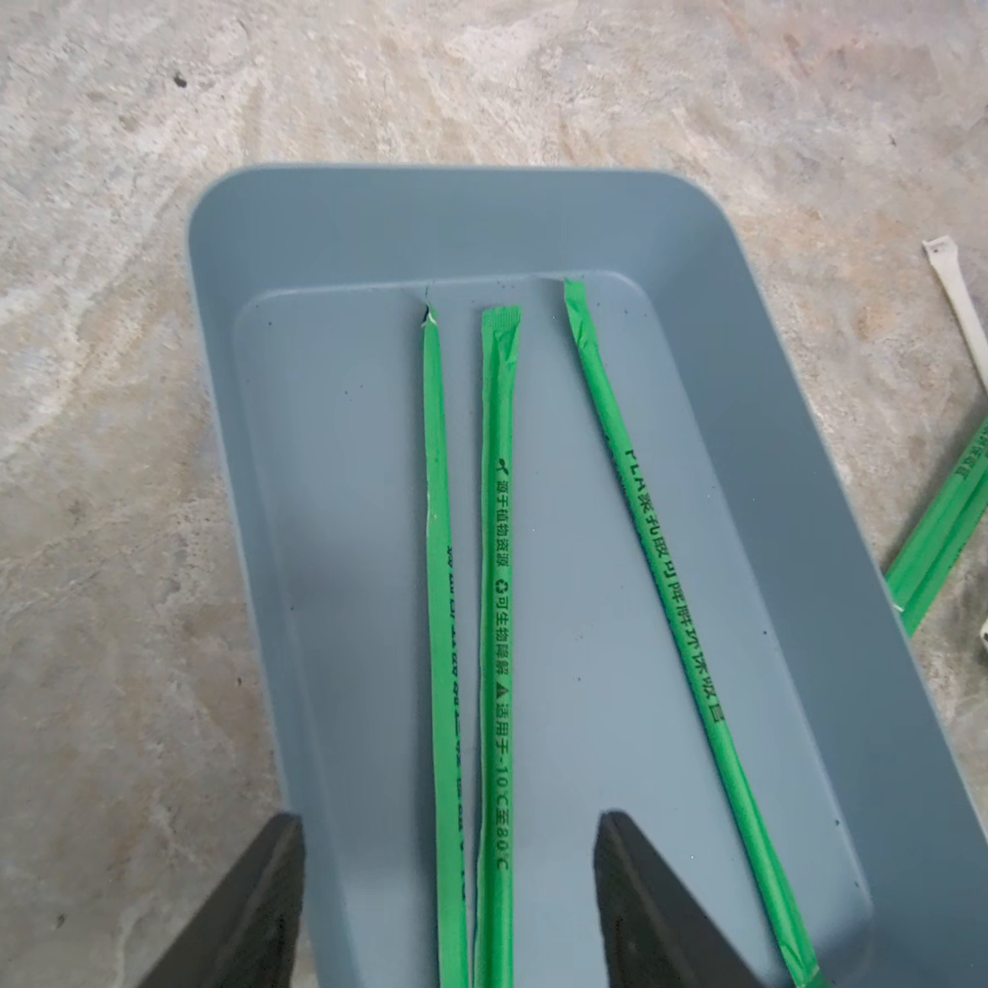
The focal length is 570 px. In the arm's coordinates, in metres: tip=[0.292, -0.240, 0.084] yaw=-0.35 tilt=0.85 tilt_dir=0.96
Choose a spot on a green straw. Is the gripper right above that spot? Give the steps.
Green straw: pixel (787, 927)
Where the gripper would land: (389, 792)
Gap right in the picture ~ 0.123 m
Gap up in the picture ~ -0.038 m
Picture right, in the arm's axes = (cos(yaw), sin(yaw)) = (cos(-0.35), sin(-0.35)) = (0.939, -0.343)
Picture up, in the arm's axes = (-sin(yaw), cos(yaw)) = (0.343, 0.939)
Move = gap right * picture right + gap up * picture up = 0.123 * (0.939, -0.343) + (-0.038) * (0.343, 0.939) = (0.102, -0.078) m
Target = tip + move = (0.292, -0.240) + (0.102, -0.078) = (0.394, -0.318) m
Length of the move = sqrt(0.102**2 + (-0.078)**2) = 0.128 m
Lined up (within 0.02 m)? 0.128 >= 0.02, so no
